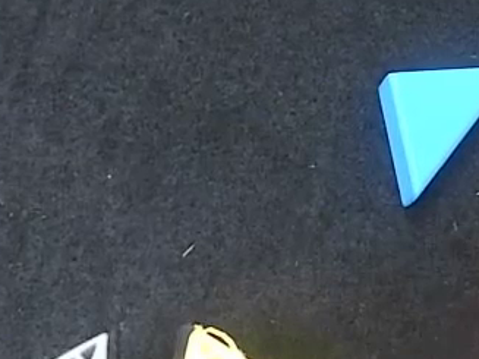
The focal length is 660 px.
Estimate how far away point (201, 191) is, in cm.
16.6
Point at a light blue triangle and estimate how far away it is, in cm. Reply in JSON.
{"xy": [437, 120], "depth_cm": 16.3}
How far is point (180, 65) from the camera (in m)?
0.176
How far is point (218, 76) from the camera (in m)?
0.176
